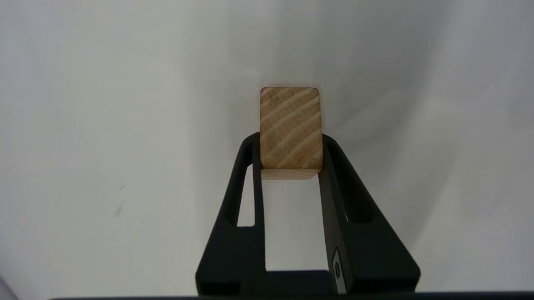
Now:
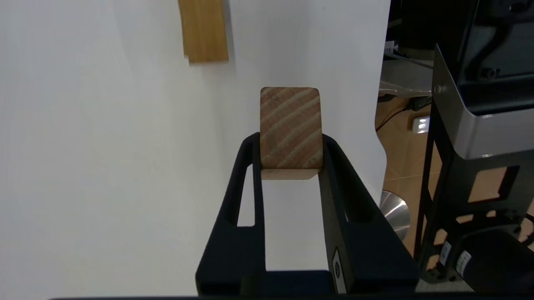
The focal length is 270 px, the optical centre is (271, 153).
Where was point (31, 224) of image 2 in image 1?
[164, 215]
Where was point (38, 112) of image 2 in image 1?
[246, 27]
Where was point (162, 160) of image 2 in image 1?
[426, 176]
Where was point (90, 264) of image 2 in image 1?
hidden
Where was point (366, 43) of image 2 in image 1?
out of view
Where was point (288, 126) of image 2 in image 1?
moved
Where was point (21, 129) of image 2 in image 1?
[203, 58]
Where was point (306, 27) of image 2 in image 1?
out of view
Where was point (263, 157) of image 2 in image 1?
on the gripper
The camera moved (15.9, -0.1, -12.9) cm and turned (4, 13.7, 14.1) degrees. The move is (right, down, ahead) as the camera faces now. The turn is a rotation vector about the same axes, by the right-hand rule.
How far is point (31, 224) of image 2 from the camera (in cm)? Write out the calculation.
In image 1: (164, 215)
Lens distortion: small
Corrected for the turn = (164, 215) rotated by (-4, -13.7, -14.1) degrees = (102, 282)
Parallax in x = 102 - 31 = 71 px
Pixels from centre = 102 - 271 = -169 px
Depth = (focal length * move right - pixels from centre * move ahead) / parallax = (270 * 15.9 - (-169) * (-12.9)) / 71 = (4293 - 2180.1) / 71 = 2112.9 / 71 = 29.8 cm
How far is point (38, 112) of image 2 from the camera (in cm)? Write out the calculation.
In image 1: (246, 27)
Lens distortion: small
Corrected for the turn = (246, 27) rotated by (-4, -13.7, -14.1) degrees = (151, 60)
Parallax in x = 151 - 38 = 113 px
Pixels from centre = 151 - 271 = -120 px
Depth = (focal length * move right - pixels from centre * move ahead) / parallax = (270 * 15.9 - (-120) * (-12.9)) / 113 = (4293 - 1548) / 113 = 2745 / 113 = 24.3 cm
